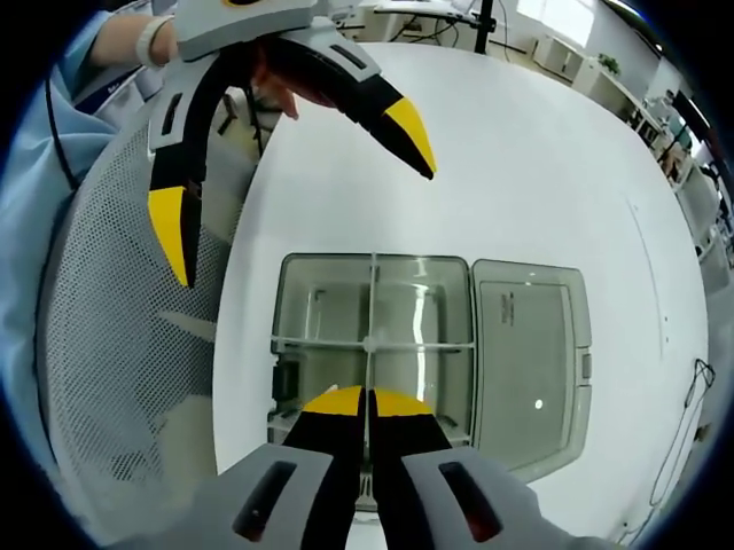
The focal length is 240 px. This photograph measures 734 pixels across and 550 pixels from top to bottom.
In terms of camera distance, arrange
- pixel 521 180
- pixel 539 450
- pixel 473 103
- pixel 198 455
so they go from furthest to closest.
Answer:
pixel 473 103 > pixel 521 180 > pixel 198 455 > pixel 539 450

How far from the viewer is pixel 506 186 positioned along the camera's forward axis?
21.4 centimetres

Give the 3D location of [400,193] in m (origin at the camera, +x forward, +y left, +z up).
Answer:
(0.214, -0.031, 0.081)

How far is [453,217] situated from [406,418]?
17.6 cm

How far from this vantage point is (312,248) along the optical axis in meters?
0.200

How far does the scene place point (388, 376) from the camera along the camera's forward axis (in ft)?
0.536

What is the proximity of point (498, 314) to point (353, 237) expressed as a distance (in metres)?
0.128

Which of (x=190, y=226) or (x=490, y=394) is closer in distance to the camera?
(x=190, y=226)

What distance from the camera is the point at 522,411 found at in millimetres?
125

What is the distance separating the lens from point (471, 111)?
0.260 m

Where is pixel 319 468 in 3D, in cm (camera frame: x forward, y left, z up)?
(4.8, 1.3, -4.9)

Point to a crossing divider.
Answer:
[426, 343]

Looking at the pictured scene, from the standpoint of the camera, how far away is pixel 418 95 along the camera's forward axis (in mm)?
275

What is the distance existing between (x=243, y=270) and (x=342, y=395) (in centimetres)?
15.4

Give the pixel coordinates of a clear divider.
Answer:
(373, 298)

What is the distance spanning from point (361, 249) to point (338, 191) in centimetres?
6.6

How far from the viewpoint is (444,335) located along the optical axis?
0.167m

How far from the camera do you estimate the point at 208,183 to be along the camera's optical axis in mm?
199

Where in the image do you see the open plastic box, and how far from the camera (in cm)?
(281,309), 13.8 cm
